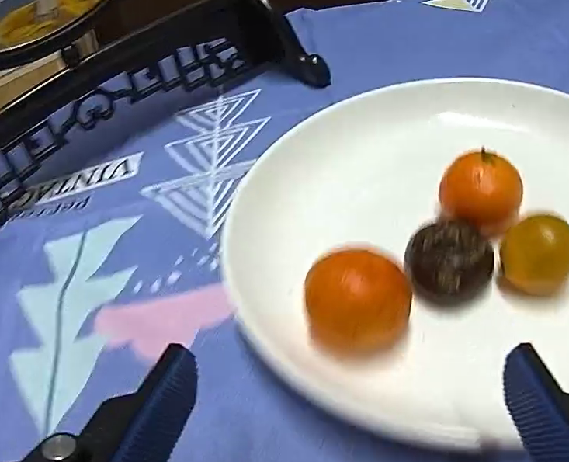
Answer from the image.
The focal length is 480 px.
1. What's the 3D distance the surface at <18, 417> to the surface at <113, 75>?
28 centimetres
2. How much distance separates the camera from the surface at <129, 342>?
25 centimetres
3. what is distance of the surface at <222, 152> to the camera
37 centimetres
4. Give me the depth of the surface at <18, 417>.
23 centimetres
